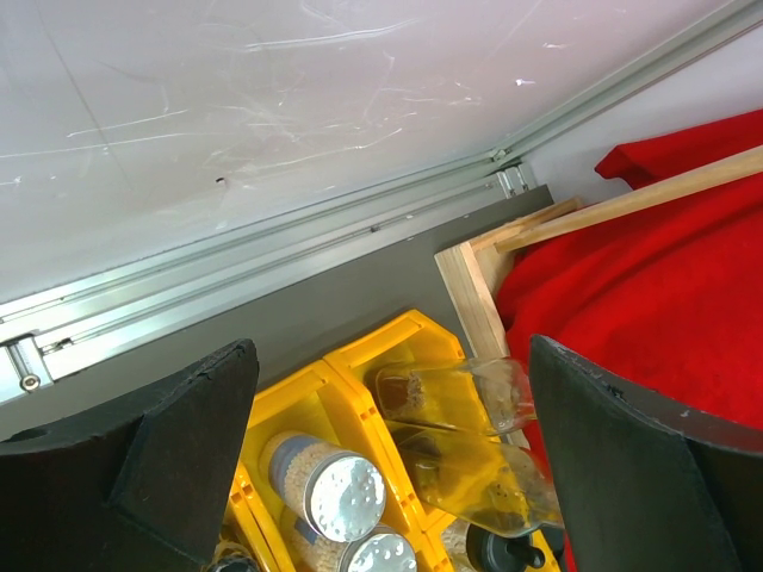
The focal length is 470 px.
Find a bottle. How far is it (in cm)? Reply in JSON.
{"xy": [475, 396], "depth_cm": 35.2}
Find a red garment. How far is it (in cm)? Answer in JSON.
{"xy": [652, 291], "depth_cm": 41.8}
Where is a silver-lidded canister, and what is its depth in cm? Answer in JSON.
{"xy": [327, 483], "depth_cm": 31.4}
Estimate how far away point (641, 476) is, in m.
0.080
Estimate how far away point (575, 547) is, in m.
0.110
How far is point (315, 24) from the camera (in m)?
0.201
